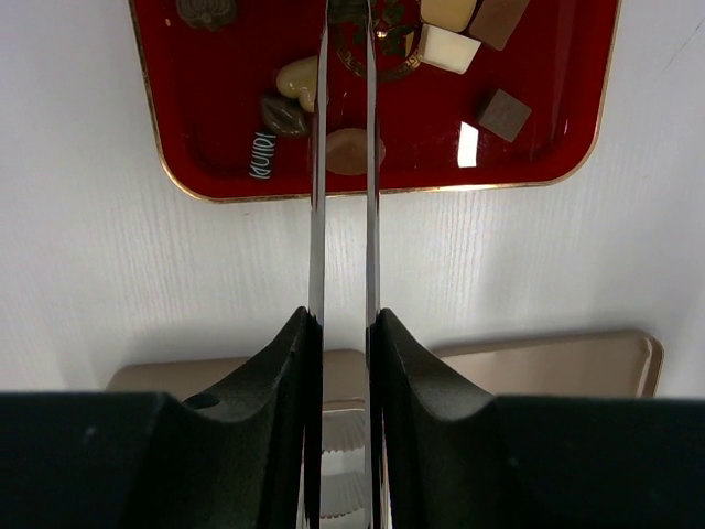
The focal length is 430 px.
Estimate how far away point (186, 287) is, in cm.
27.4
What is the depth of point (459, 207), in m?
0.271
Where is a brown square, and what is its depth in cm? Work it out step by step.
Pixel: (505, 115)
Edge pixels: (487, 105), (521, 126)
Apparent size = √((521 - 487)² + (126 - 105)²) = 40 px
Actual size ≈ 2.3 cm
Depth = focal length · actual size / apparent size = 430 · 2.3 / 40 = 24.7 cm
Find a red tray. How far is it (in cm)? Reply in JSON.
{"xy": [206, 77], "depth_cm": 23.1}
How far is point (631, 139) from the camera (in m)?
0.265
